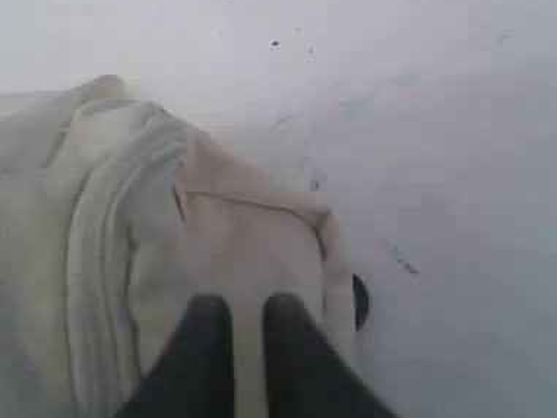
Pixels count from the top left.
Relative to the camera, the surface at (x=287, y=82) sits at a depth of 0.434 metres.
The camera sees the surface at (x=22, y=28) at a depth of 0.575 metres.
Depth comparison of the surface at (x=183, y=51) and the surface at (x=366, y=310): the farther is the surface at (x=183, y=51).
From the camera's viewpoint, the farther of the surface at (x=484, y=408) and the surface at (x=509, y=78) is the surface at (x=509, y=78).
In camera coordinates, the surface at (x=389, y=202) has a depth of 0.362 metres.
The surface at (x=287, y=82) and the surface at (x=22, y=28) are 0.268 metres apart.
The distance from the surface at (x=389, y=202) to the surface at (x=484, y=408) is 0.107 metres.
